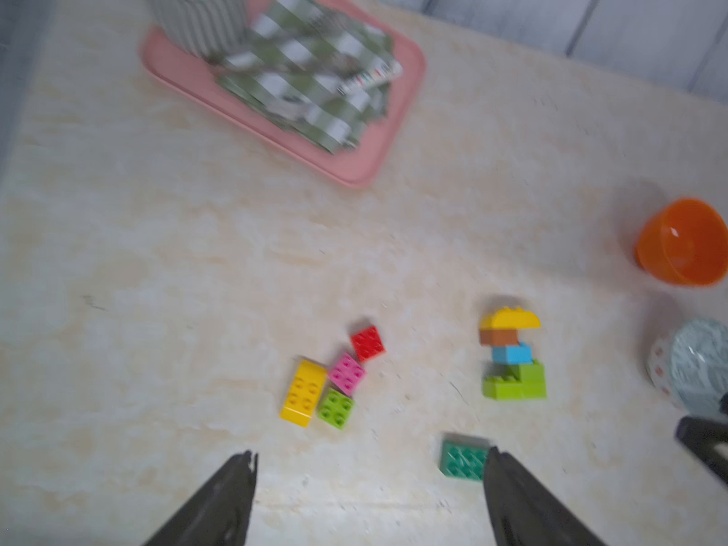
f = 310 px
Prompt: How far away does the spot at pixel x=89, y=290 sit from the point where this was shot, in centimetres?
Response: Depth: 31.9 centimetres.

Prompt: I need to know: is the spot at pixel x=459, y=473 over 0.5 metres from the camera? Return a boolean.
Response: False

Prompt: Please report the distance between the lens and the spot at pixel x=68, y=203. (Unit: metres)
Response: The depth is 0.330 metres.

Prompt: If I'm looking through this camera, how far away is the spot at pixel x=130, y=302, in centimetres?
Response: Looks like 32.3 centimetres.

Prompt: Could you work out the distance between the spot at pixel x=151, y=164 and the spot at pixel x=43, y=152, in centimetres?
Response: That's roughly 10.6 centimetres.

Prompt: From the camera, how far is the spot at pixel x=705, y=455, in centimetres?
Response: It's 16.0 centimetres away.

